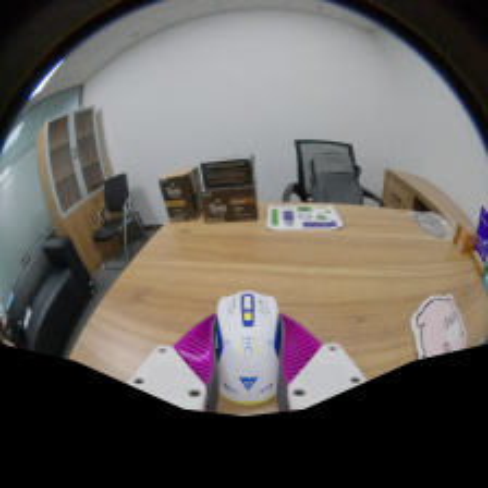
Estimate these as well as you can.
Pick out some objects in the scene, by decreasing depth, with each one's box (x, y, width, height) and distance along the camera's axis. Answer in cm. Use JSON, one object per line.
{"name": "black office chair", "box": [91, 174, 57, 96], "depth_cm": 179.7}
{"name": "black office chair", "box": [281, 139, 102, 68], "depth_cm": 101.6}
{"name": "white green printed paper", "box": [268, 205, 76, 26], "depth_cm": 51.2}
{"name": "brown cardboard box", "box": [159, 168, 41, 54], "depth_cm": 50.5}
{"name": "brown cardboard box", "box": [200, 185, 57, 37], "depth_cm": 48.9}

